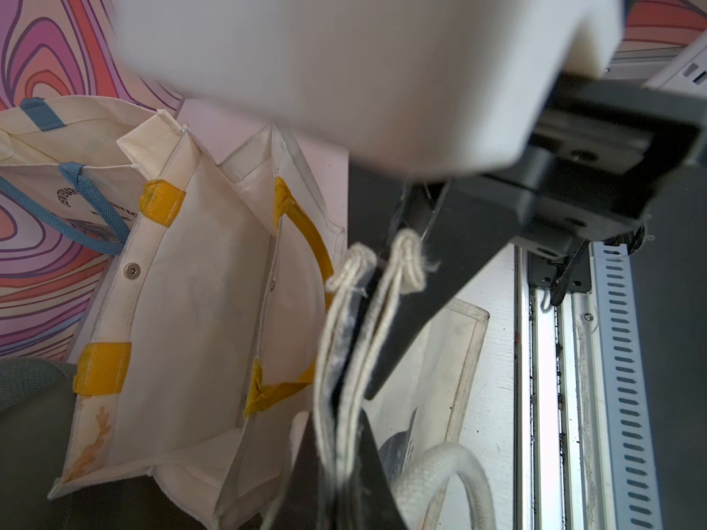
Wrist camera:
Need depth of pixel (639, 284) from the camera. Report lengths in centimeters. around 40.6 centimeters
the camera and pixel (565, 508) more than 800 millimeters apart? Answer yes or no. no
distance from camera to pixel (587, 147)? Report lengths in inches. around 3.1 inches
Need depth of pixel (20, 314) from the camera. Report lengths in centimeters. around 45.3 centimeters
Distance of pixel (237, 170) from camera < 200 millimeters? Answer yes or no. no
